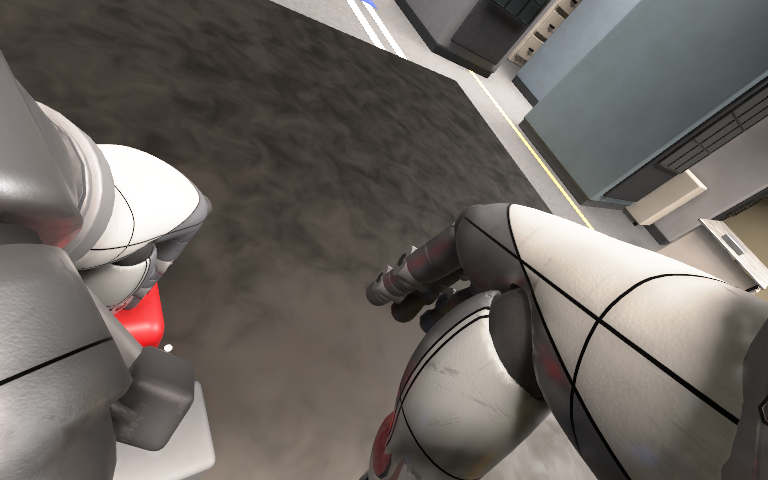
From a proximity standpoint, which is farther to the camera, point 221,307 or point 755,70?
point 755,70

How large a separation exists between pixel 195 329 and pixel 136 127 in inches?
10.92

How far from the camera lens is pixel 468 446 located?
0.086 metres

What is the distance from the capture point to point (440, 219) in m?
0.759

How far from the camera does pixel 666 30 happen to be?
3.726 m

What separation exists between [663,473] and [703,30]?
193.40 inches

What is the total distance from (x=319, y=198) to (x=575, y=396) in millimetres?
553

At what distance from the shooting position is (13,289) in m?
0.065

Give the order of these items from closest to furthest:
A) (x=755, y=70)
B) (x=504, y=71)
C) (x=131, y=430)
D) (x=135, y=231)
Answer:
(x=131, y=430) < (x=135, y=231) < (x=755, y=70) < (x=504, y=71)

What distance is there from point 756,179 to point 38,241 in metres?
6.492

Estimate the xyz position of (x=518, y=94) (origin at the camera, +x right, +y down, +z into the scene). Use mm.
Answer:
(2101, -2272, 6022)

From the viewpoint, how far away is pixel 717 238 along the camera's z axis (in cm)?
322.2

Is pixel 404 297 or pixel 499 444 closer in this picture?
pixel 499 444

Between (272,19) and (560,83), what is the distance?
4485mm

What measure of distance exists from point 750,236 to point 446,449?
7.326 meters

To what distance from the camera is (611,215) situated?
487.8 centimetres

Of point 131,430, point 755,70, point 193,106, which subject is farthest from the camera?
point 755,70

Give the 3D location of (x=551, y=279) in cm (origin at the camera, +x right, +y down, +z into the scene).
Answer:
(3.4, 0.8, 7.7)

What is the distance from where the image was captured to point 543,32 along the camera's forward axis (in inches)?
276.41

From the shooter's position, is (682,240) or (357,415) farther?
(682,240)

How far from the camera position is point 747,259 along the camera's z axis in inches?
135.73

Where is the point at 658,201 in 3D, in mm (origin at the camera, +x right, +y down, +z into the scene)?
(3556, -499, 4995)

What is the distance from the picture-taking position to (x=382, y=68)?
106.0cm
